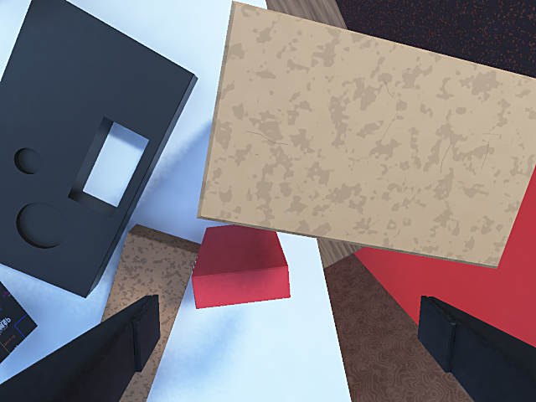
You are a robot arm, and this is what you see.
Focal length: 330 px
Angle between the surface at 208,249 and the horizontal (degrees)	90
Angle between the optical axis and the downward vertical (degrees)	14
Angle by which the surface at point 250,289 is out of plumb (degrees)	90
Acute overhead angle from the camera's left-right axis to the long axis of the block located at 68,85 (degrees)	61
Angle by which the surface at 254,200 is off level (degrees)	0
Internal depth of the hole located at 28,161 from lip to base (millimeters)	5
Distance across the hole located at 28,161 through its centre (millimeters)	18
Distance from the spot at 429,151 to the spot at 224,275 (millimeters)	137
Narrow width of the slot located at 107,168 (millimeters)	32
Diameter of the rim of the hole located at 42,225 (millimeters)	34
